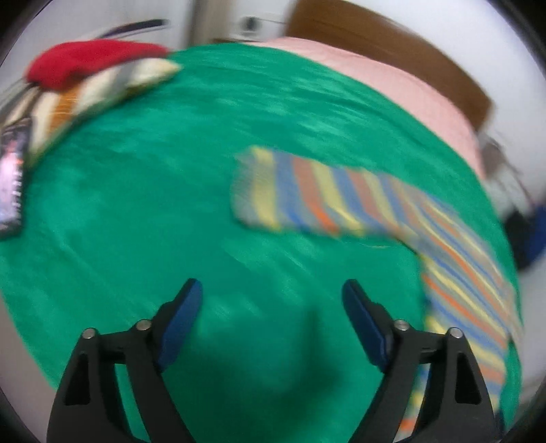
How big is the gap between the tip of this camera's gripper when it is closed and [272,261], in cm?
3.8

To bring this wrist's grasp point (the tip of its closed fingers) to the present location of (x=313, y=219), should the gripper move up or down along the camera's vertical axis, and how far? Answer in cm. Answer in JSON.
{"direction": "up", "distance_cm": 4.0}

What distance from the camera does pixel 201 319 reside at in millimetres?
130

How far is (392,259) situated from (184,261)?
20.5 centimetres

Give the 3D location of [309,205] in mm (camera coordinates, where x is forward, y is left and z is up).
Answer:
(209, -40, 20)

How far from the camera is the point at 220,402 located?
0.10 metres

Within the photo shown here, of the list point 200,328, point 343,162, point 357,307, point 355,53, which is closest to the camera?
point 357,307

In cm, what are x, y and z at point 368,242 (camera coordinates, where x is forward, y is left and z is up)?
(20.4, -10.4, -1.8)

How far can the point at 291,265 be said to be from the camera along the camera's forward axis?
0.17m

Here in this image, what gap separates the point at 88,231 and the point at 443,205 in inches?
21.33

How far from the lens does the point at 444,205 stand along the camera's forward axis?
0.32 m

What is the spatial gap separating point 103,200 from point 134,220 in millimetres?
46

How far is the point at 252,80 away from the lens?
38.5cm

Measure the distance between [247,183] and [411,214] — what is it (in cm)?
22.7

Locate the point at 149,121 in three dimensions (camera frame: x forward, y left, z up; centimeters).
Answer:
(23.5, 16.7, 14.4)

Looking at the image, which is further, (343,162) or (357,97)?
(357,97)

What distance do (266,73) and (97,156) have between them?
451 mm

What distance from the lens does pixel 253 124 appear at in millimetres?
274

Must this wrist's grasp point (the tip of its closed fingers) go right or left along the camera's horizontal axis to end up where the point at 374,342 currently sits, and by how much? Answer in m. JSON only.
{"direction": "right", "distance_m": 0.043}

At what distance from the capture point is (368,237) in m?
0.21

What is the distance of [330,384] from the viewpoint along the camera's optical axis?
4.75 inches

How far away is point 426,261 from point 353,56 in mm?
1520

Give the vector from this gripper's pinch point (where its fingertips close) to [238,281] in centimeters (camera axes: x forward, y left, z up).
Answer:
(2.2, 2.3, -0.7)

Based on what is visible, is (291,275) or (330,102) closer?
(291,275)

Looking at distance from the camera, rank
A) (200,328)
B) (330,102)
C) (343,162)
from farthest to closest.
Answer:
1. (330,102)
2. (343,162)
3. (200,328)

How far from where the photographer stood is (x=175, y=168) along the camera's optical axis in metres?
0.20
